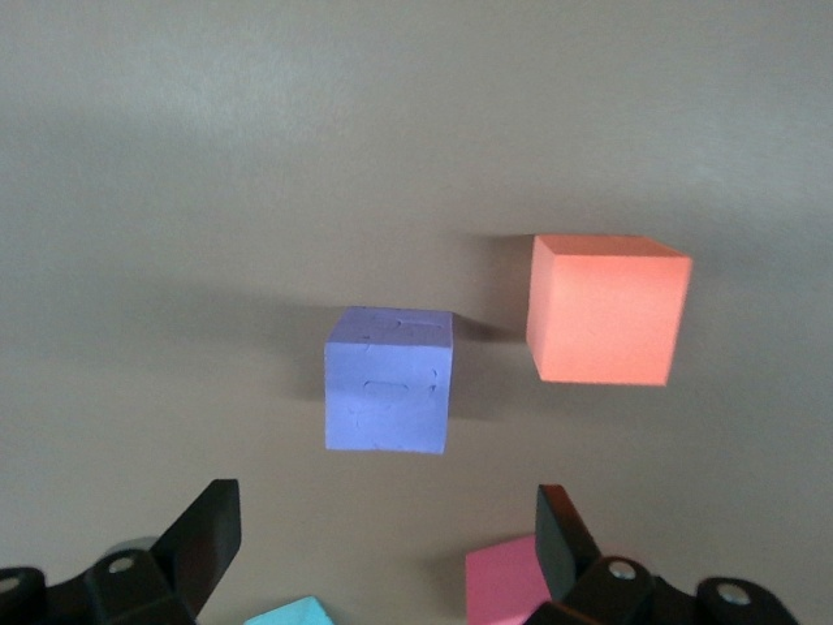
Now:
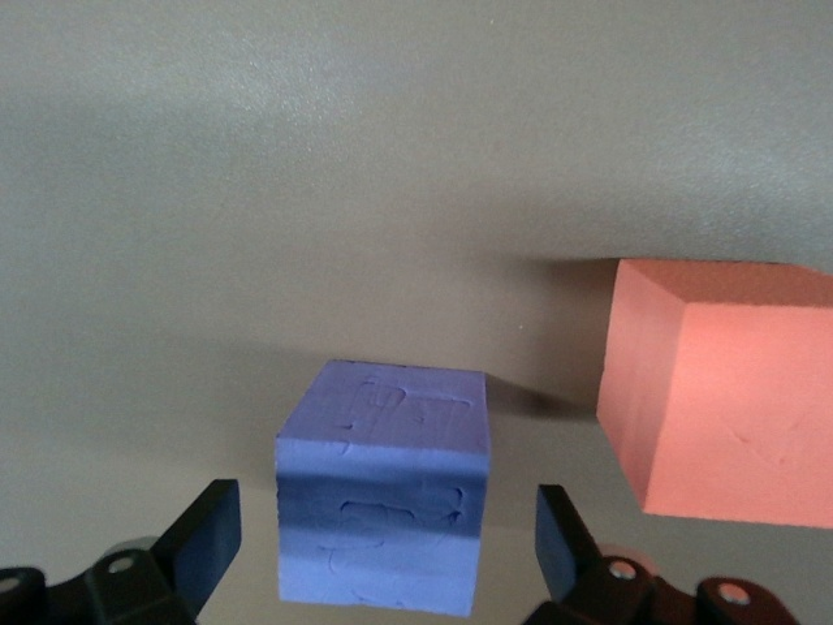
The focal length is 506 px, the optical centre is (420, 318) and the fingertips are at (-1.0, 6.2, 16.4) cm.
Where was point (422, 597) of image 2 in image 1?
[414, 441]
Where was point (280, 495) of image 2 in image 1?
[327, 378]
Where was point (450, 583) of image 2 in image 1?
[431, 431]
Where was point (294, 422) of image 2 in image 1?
[335, 335]
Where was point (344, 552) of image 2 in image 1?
[365, 414]
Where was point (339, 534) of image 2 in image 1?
[362, 402]
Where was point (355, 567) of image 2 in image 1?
[373, 423]
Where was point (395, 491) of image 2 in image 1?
[397, 374]
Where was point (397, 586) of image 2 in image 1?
[399, 435]
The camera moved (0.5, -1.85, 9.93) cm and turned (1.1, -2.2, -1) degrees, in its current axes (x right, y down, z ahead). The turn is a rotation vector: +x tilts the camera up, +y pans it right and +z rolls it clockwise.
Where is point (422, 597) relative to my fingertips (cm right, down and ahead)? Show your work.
In image 1: (414, 441)
Lens distortion: small
Corrected for the turn = (414, 441) rotated by (-1.1, 2.2, 1) degrees = (431, 451)
Shift in y = 451 − 597 = -146 px
Pixels from centre = 451 − 318 = 133 px
Depth = (focal length × move down − pixels from centre × move ahead) / shift = (506 × (-1.85) − 133 × 9.93) / (-146) = (-936.1 − 1320.69) / (-146) = -2256.79 / (-146) = 15.5 cm
Right of the camera = (x − centre x) × depth / focal length = (422 − 420) × 15.5 / 506 = 0.1 cm
Down from the camera = (y − centre y) × depth / focal length = (597 − 318) × 15.5 / 506 = 8.5 cm
From the fingertips = (right, down, depth) − fingertips = (0.1, 8.5, 15.5) − (-1.0, 6.2, 16.4) = (1.1, 2.3, -0.9) cm
Between the fingers? no
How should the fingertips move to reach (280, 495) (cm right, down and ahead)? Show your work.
In image 1: (327, 378)
Lens distortion: small
Corrected for the turn = (327, 378) rotated by (-1.1, 2.2, 1) degrees = (346, 386)
Shift in y = 386 − 495 = -109 px
Pixels from centre = 386 − 318 = 68 px
Depth = (focal length × move down − pixels from centre × move ahead) / shift = (506 × (-1.85) − 68 × 9.93) / (-109) = (-936.1 − 675.24) / (-109) = -1611.34 / (-109) = 14.8 cm
Right of the camera = (x − centre x) × depth / focal length = (280 − 420) × 14.8 / 506 = -4.1 cm
Down from the camera = (y − centre y) × depth / focal length = (495 − 318) × 14.8 / 506 = 5.2 cm
From the fingertips = (right, down, depth) − fingertips = (-4.1, 5.2, 14.8) − (-1.0, 6.2, 16.4) = (-3.1, -1.0, -1.6) cm
Between the fingers? maybe
